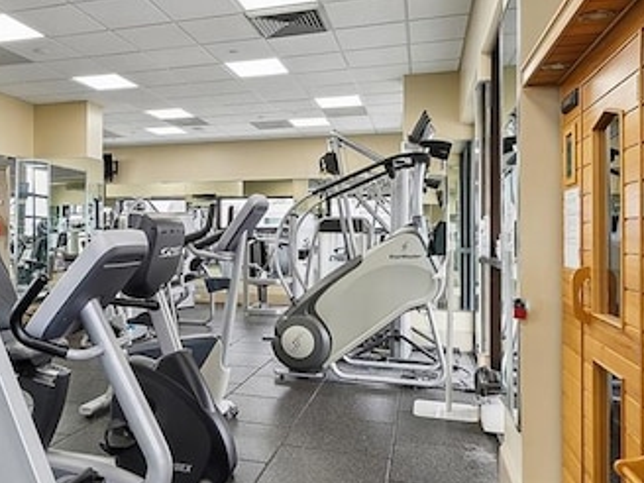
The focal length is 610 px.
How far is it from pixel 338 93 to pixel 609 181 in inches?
264

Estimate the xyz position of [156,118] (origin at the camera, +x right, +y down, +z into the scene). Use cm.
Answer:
(-271, -199, 954)

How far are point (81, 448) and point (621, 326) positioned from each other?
2.77 m

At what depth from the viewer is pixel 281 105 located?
8.99 metres

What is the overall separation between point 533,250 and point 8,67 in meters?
6.39

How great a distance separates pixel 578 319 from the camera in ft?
7.11

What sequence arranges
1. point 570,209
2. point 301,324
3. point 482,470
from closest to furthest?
point 570,209, point 482,470, point 301,324

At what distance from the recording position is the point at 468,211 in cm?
766

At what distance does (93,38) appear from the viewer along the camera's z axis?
5.81m

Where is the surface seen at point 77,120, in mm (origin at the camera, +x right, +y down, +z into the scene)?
(-3529, -1748, 8305)

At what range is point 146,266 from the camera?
211 cm

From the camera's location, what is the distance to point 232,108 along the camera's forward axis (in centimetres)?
905

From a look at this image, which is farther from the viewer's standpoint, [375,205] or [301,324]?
[375,205]

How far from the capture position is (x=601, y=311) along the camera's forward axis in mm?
2006

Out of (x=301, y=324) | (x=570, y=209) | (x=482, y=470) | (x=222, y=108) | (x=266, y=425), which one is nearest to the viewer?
(x=570, y=209)

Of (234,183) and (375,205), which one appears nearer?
(375,205)

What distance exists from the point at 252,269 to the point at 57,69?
156 inches

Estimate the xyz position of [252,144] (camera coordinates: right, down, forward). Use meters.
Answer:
(-1.41, -1.89, 11.81)

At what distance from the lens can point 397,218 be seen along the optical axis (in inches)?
209

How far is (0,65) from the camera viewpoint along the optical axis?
256 inches

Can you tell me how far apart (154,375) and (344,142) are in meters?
3.18

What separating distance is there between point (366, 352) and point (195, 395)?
3426 mm

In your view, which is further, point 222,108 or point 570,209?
point 222,108
